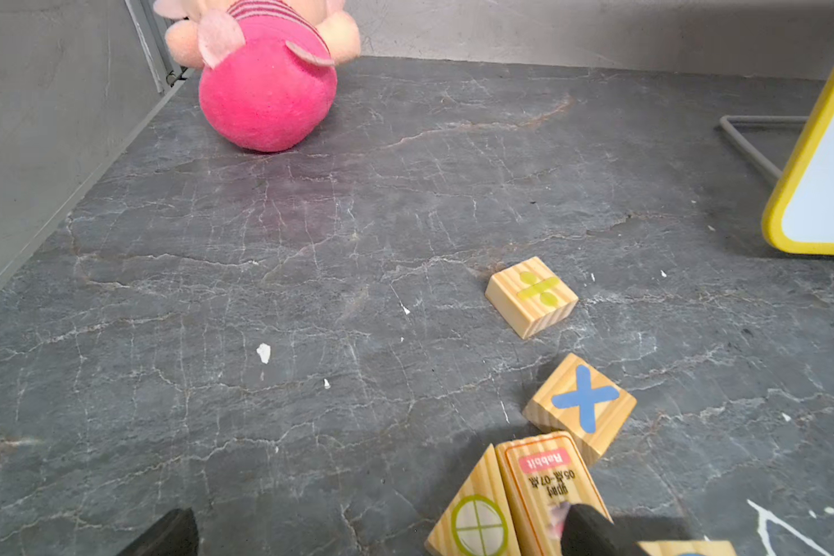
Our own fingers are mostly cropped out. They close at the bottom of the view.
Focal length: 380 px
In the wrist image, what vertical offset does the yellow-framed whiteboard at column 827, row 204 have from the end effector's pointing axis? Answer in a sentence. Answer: Shift 0.053 m up to line up.
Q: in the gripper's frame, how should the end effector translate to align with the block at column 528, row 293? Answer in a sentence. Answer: Shift it 0.070 m right and 0.018 m up.
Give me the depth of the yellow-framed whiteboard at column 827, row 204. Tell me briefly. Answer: 0.180 m from the camera.
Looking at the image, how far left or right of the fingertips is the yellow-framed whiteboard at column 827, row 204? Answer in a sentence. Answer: My estimate is 0.214 m right.
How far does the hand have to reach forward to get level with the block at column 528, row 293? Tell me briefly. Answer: Around 0.102 m to go.
